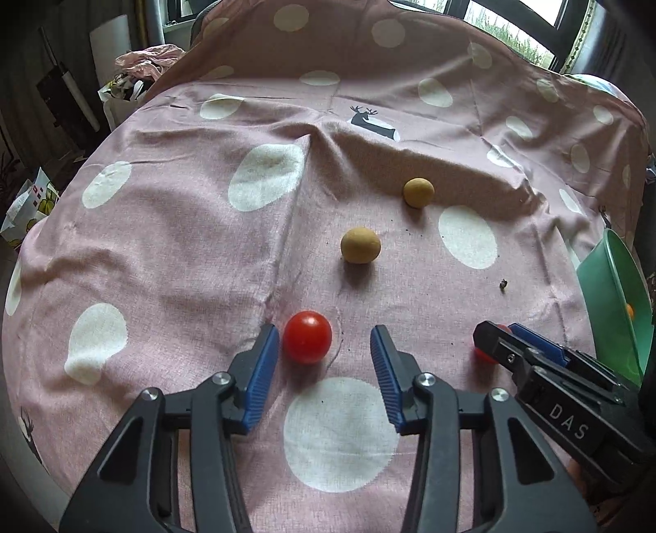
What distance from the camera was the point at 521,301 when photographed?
171 mm

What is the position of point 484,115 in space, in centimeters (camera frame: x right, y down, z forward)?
(27.5, -27.1, 32.1)

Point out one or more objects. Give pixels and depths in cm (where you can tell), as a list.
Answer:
- cloth (184,229): 16.4 cm
- windows (512,24)

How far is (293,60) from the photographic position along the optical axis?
33.9 cm

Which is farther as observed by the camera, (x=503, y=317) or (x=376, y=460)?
(x=503, y=317)

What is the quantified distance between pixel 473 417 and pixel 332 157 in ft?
0.650

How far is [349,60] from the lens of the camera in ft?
1.113

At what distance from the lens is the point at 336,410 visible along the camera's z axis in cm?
12.4

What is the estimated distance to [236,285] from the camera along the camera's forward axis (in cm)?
12.7

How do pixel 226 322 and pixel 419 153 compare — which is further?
pixel 419 153

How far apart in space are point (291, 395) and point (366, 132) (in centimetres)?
21.9

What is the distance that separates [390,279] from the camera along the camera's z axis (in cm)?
17.1

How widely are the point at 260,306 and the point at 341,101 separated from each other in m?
0.312

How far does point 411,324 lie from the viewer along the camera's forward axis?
15.5 centimetres

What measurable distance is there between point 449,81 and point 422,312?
429mm

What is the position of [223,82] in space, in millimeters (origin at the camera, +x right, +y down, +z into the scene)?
(-176, -312, 309)

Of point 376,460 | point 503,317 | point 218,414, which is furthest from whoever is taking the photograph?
point 503,317

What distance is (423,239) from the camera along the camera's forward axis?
19.3 cm
